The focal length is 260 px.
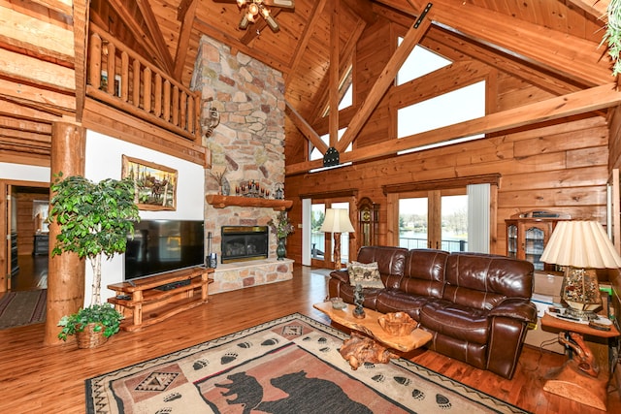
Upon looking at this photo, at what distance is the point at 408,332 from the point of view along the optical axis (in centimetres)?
244

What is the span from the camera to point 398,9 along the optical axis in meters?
4.74

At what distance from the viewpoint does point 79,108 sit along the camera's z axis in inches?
110

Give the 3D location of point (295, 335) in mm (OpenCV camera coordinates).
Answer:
(-180, 1544, 3166)

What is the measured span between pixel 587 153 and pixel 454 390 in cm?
380

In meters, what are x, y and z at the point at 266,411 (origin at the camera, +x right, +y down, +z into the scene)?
(-0.32, 1.50, 1.94)

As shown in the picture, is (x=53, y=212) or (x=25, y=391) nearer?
(x=25, y=391)

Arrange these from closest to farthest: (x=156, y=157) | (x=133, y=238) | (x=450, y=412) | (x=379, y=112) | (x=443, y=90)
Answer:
1. (x=450, y=412)
2. (x=133, y=238)
3. (x=156, y=157)
4. (x=443, y=90)
5. (x=379, y=112)

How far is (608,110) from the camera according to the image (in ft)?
11.0

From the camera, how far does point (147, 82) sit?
3.98m

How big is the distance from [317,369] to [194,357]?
1267 millimetres

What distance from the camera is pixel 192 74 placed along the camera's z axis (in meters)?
5.74

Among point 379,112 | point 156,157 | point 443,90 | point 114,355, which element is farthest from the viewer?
point 379,112

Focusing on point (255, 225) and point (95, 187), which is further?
point (255, 225)

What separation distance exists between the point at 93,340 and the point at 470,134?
540cm

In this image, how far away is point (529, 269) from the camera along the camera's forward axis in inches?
110

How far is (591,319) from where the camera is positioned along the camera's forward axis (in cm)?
221

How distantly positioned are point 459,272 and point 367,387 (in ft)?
5.98

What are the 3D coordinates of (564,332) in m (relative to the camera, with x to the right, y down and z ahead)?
(2.41, 1.19, 2.52)

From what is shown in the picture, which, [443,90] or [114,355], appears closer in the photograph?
[114,355]

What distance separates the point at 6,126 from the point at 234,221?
11.1ft

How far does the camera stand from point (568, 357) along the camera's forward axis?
2.62 metres

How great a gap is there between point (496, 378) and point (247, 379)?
2.21m
